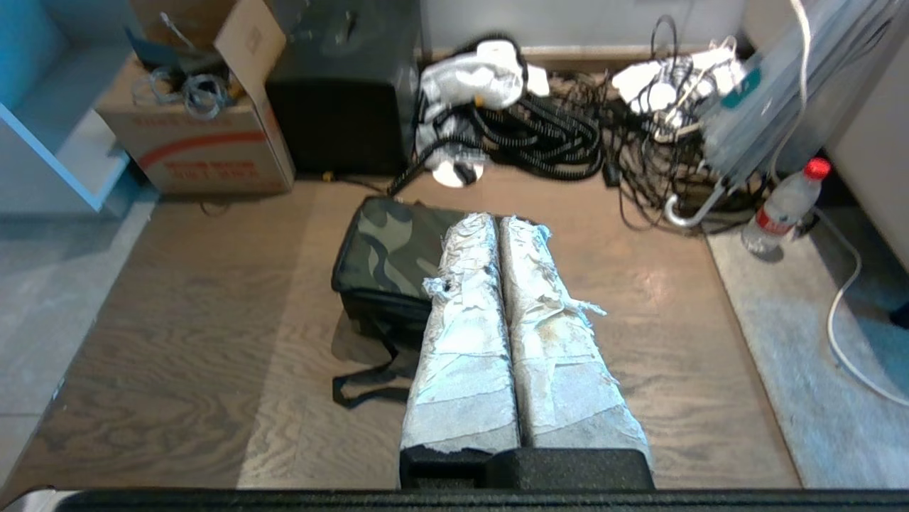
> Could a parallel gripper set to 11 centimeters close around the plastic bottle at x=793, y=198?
yes
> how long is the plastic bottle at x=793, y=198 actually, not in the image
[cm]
21.2 centimeters
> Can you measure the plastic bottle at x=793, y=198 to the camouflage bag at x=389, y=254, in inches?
27.3 inches
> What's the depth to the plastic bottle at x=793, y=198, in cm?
78.4 centimeters
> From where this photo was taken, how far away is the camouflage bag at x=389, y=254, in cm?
70.8 centimeters
